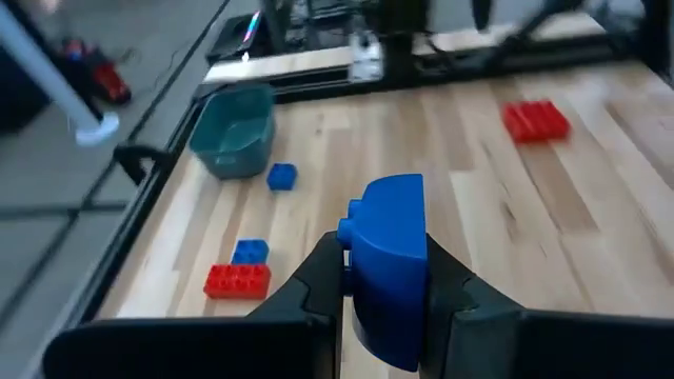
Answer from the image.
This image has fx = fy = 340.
From the image, the width of the blue block @ x=281, y=177 is estimated at 36mm.
The longest side of the red block @ x=237, y=280 is approximately 65mm.
The true width of the red block @ x=237, y=280 is 34mm.
Measured from the camera, the closer of the red block @ x=237, y=280 and the teal tray is the red block.
